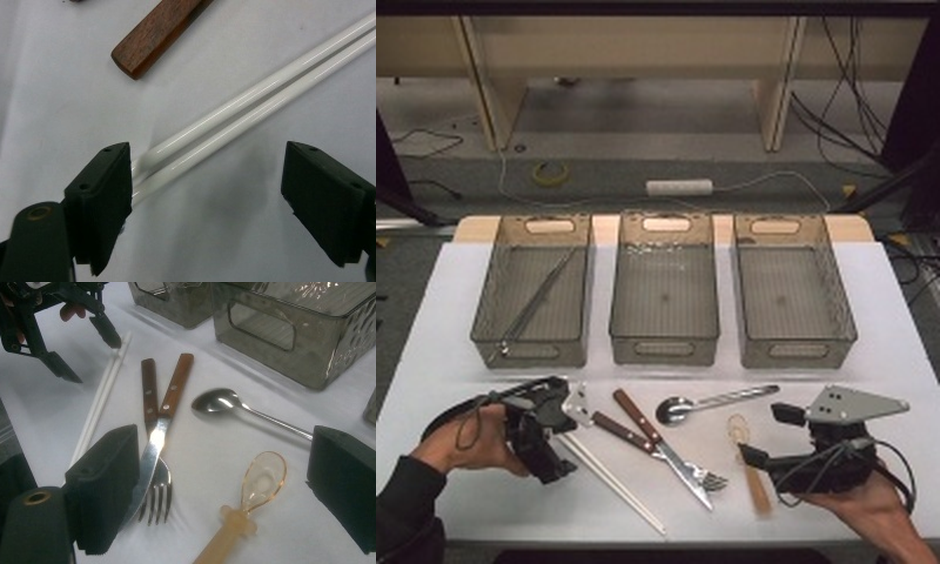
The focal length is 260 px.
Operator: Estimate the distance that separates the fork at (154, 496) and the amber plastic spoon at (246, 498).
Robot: 69 mm
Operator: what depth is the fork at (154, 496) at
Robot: 195 mm
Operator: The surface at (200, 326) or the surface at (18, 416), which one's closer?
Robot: the surface at (18, 416)
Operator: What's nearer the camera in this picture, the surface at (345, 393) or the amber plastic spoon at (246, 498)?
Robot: the amber plastic spoon at (246, 498)
